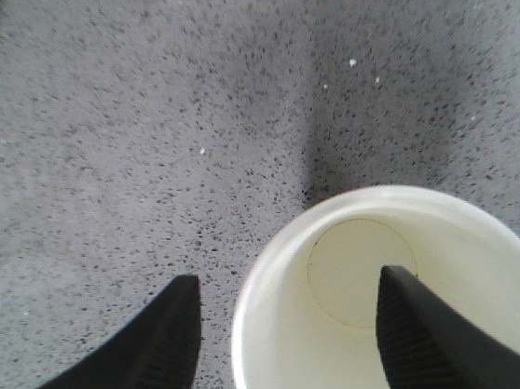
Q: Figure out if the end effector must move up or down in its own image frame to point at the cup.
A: down
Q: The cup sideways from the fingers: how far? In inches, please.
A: right 0.3
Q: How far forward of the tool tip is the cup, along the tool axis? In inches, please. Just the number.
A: 1.3
